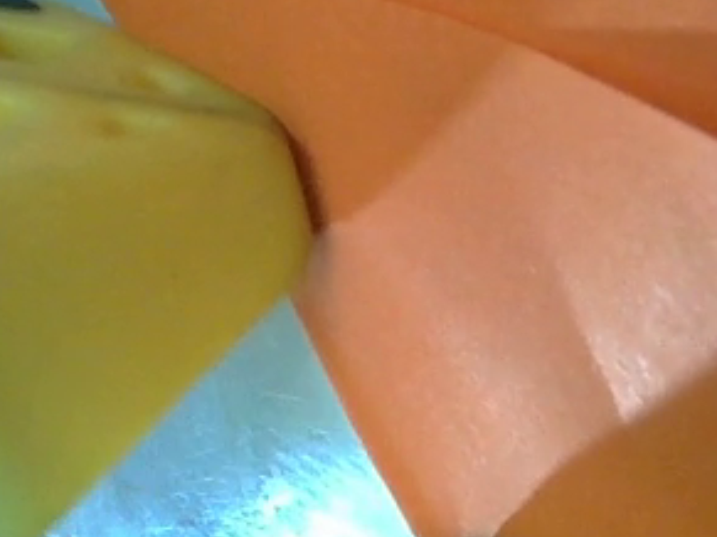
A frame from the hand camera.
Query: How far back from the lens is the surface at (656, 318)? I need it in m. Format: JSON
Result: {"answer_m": 0.064}
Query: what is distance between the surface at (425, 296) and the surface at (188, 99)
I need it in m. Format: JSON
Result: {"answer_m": 0.029}
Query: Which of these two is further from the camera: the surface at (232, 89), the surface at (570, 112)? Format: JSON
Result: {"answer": "surface at (232, 89)"}
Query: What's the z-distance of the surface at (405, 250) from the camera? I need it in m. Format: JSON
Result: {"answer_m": 0.084}
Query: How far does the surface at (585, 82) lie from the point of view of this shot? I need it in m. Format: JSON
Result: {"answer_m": 0.063}
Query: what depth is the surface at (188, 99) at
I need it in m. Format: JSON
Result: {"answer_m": 0.092}
